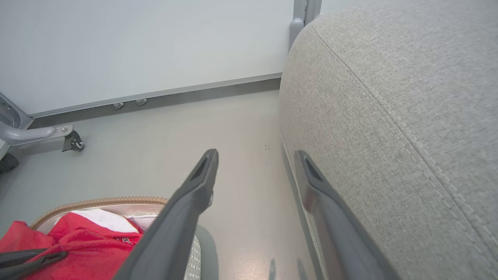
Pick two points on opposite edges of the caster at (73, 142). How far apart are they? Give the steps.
Actual size ≈ 6.1 cm
Endpoints: (73, 130), (73, 150)
Size in pixels = 150 - 130 = 20 px
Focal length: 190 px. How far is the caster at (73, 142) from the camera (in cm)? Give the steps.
Depth = focal length · actual size / size in pixels = 190 · 6.1 / 20 = 58.0 cm
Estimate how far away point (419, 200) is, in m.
0.123
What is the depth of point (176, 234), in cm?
6.4
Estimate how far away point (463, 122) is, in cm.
12.4
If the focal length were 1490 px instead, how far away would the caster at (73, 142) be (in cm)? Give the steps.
Depth = focal length · actual size / size in pixels = 1490 · 6.1 / 20 = 454.4 cm
